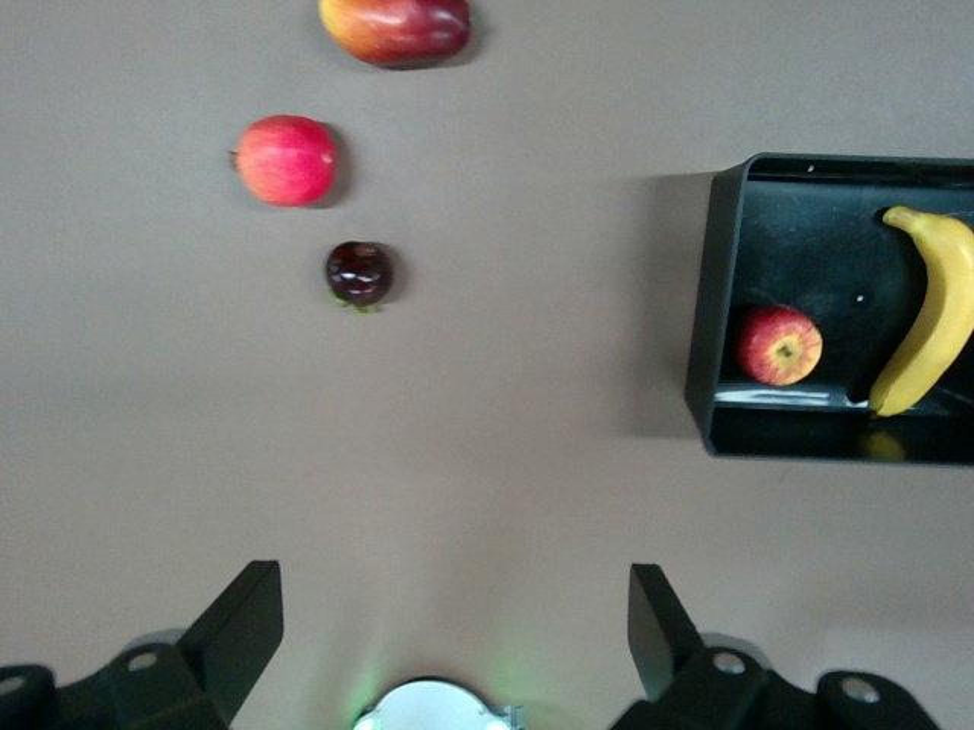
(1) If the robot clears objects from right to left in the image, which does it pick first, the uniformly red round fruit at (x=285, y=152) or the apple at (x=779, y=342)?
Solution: The apple
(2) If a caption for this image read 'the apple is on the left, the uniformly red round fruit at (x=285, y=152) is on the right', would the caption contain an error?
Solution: Yes
